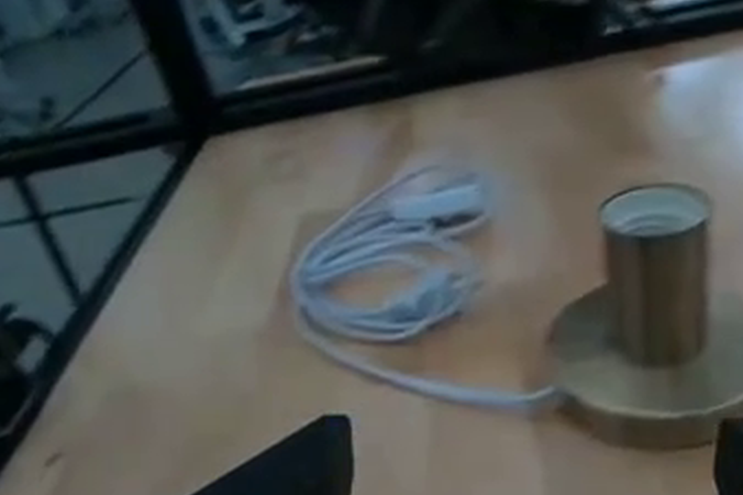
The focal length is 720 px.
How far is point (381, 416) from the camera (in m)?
0.32
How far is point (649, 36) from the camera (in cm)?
68.2
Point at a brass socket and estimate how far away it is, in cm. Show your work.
Pixel: (664, 324)
Opposite edges: (656, 185), (656, 366)
Span in the image = 366 - 185 = 181 px
Actual span ≈ 7.1 cm
Depth = focal length · actual span / span in the image = 720 · 7.1 / 181 = 28.2 cm
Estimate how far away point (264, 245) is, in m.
0.48
